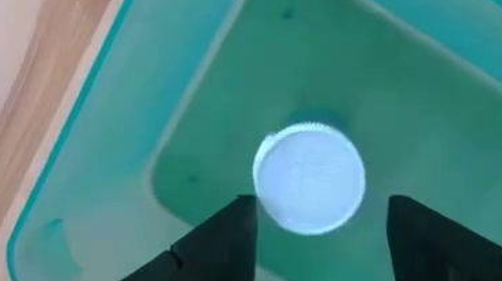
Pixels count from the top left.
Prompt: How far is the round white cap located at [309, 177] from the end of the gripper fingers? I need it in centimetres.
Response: 1.2 centimetres

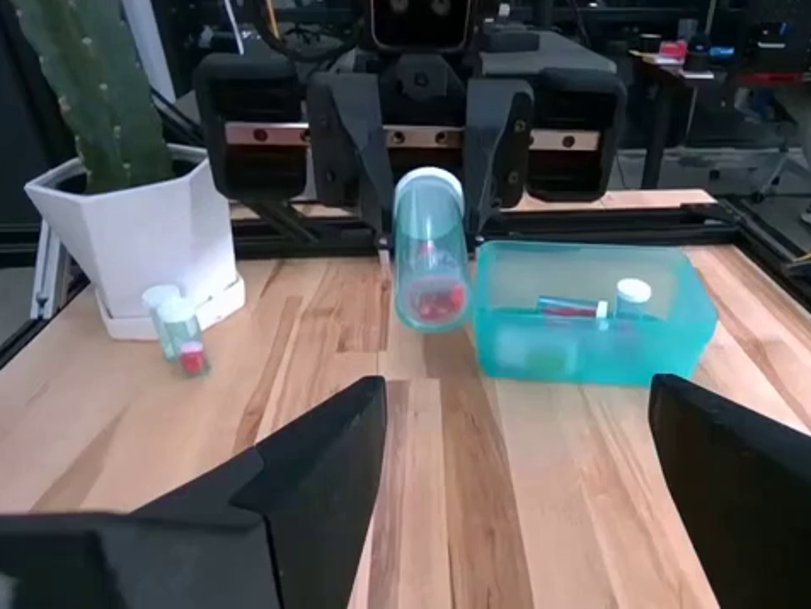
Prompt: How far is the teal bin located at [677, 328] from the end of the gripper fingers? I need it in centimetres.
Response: 32.1 centimetres

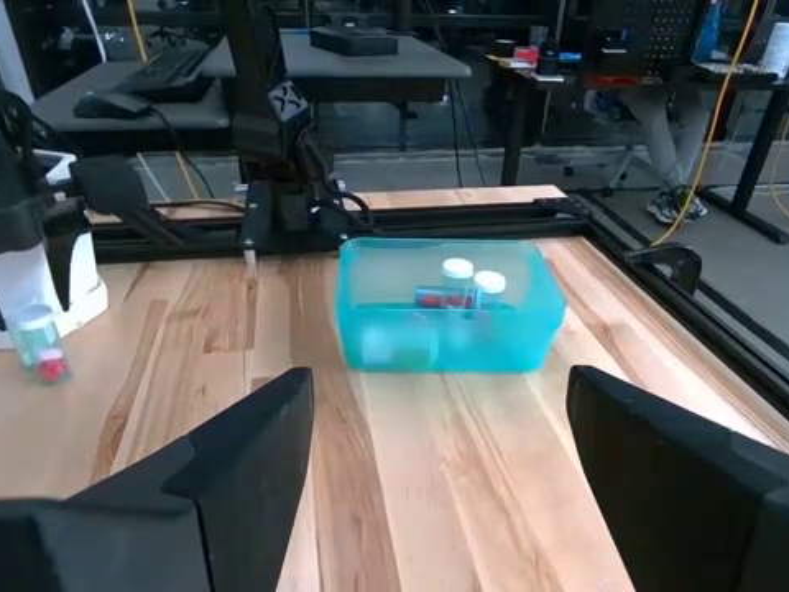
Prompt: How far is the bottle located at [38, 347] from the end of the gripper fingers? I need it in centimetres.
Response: 39.3 centimetres

